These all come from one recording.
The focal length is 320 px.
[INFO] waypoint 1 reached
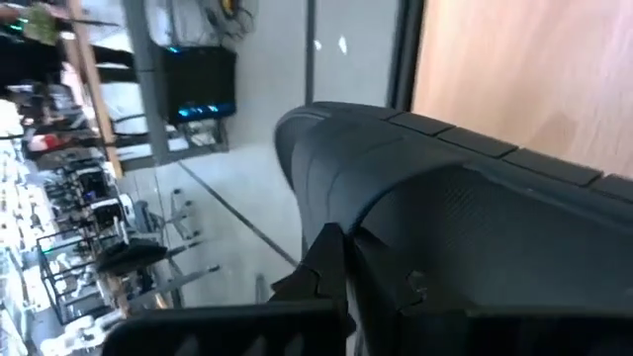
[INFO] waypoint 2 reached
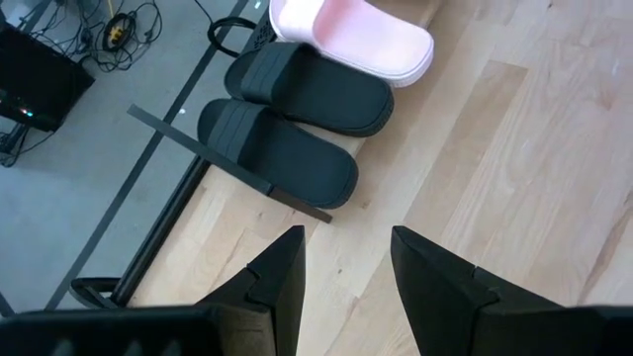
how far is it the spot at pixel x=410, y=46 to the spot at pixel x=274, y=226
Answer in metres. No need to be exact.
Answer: roughly 0.3 meters
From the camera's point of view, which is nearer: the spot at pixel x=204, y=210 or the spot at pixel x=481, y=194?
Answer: the spot at pixel x=481, y=194
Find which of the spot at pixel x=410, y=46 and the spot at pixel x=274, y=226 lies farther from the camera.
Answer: the spot at pixel x=274, y=226
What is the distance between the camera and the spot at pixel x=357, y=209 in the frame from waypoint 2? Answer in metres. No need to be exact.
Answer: roughly 0.4 meters
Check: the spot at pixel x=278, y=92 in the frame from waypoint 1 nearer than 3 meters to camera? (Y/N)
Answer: Y
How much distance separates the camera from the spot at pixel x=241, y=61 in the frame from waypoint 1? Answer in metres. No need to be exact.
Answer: roughly 2.1 meters
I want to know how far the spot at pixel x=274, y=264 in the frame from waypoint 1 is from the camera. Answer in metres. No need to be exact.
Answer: roughly 2.4 meters
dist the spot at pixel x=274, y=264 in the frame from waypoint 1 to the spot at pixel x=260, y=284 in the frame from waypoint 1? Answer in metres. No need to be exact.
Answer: roughly 0.4 meters
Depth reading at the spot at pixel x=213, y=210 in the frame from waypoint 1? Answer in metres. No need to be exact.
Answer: roughly 3.1 meters
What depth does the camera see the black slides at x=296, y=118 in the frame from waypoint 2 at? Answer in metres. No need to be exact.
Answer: roughly 0.4 meters
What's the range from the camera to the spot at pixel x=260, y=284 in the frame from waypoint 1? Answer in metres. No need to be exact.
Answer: roughly 2.7 meters
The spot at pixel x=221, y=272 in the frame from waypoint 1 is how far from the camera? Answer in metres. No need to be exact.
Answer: roughly 3.4 meters
